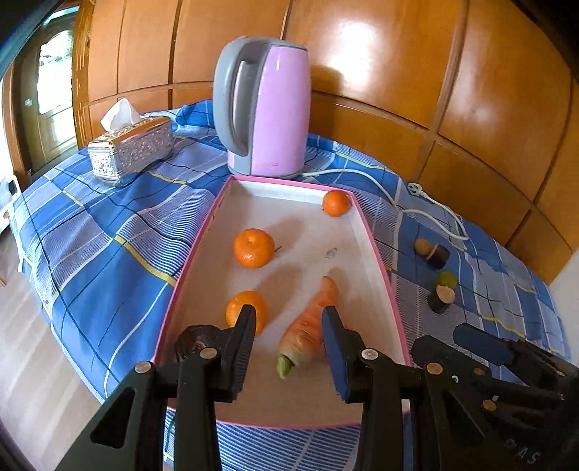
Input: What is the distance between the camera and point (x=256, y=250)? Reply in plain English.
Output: Roughly 202 millimeters.
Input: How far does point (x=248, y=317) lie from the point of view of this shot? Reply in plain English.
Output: 105 millimeters or so.
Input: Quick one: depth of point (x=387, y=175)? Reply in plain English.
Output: Estimated at 444 millimeters.
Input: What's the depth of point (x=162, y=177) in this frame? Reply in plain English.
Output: Close to 350 millimeters.
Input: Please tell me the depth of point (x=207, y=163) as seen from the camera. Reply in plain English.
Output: About 391 millimeters.
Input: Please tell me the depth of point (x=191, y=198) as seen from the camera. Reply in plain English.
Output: Looks like 302 millimeters.
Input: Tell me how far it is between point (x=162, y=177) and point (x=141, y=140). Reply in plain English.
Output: It's about 92 millimeters.
